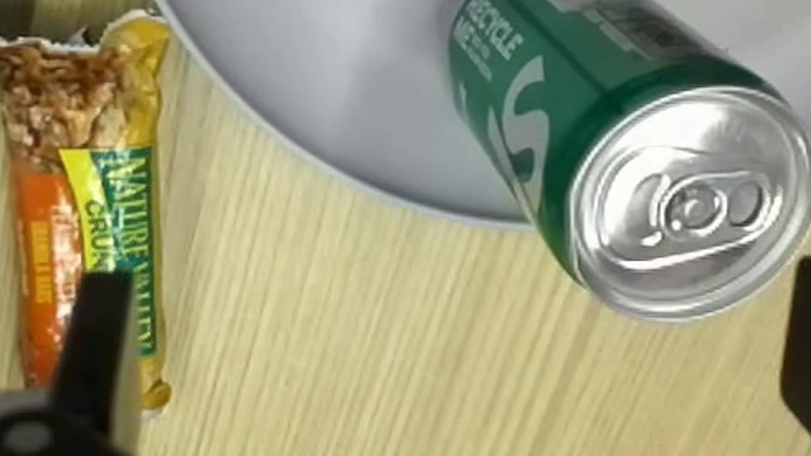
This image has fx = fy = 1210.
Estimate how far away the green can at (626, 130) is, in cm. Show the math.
Physical span: about 5.4 cm
Endpoints: (544, 241), (695, 37)
Span in the image = sqrt((695 - 544)^2 + (241 - 37)^2) = 254 px
Depth = focal length * physical span / span in the image = 1210 * 5.4 / 254 = 25.7 cm
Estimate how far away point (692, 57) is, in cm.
24.8
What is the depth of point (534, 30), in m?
0.29
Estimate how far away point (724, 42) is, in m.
0.35
